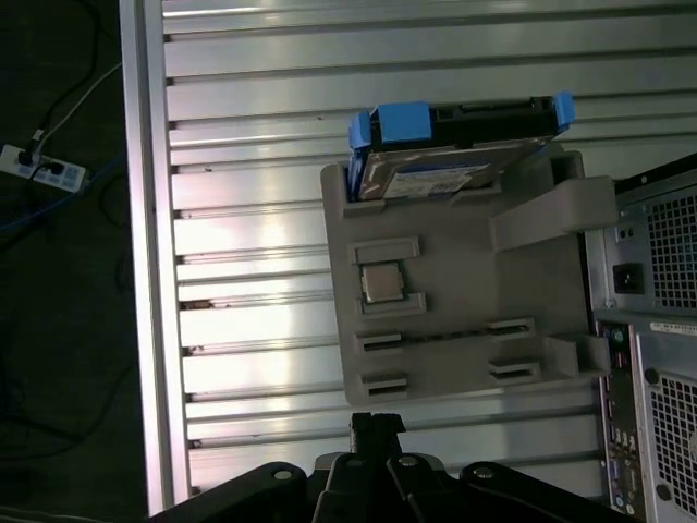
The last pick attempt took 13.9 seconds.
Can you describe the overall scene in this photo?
A grey plastic fixture holding computer parts sits on a ridged metal work surface, with a black gripper reaching in from the bottom. Computer cases with mesh vents and ports are on the right. On the left, past the edge of the surface, there is a dark floor with cables and a white power strip.
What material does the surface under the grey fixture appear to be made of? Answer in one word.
Metal
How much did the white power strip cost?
The photo can't show that.
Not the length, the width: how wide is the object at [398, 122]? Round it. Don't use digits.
One inch
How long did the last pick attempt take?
13.9 seconds
